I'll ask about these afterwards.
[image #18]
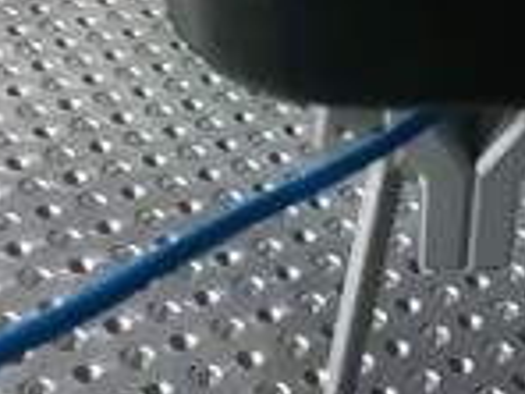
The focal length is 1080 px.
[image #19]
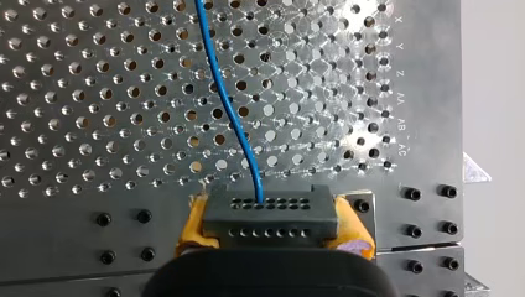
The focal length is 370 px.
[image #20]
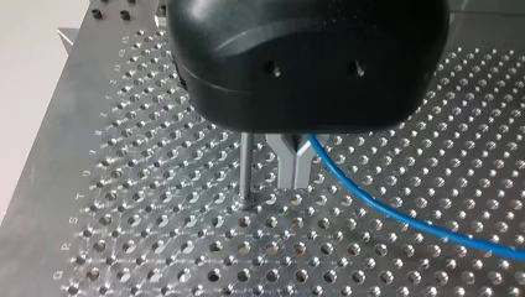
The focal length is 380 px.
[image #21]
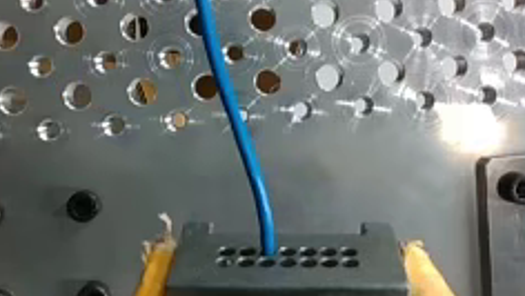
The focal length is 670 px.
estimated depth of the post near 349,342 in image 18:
251 mm
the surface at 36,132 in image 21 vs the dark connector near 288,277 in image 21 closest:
The dark connector near 288,277 in image 21
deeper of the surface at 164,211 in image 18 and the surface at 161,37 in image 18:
The surface at 161,37 in image 18
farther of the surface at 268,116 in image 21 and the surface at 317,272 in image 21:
The surface at 268,116 in image 21
